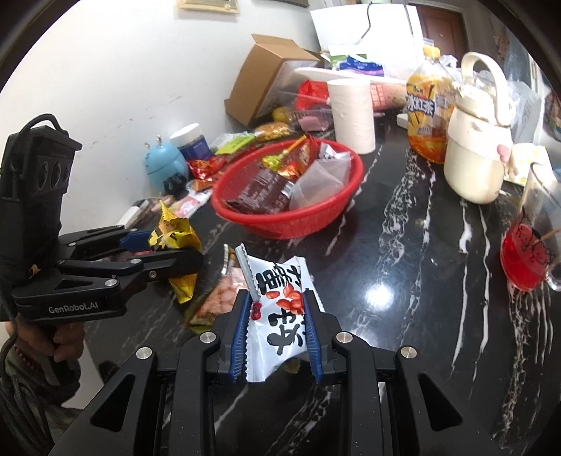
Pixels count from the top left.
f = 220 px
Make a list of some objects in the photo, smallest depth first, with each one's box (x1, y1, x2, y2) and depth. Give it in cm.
red plastic basket: [211, 140, 364, 239], 19.3 cm
clear plastic bag: [289, 156, 352, 210], 20.3 cm
brown snack packet: [226, 167, 294, 214], 23.2 cm
white paper roll: [327, 79, 376, 154], 27.2 cm
blue round container: [144, 136, 189, 194], 36.5 cm
cardboard box: [225, 34, 319, 126], 38.7 cm

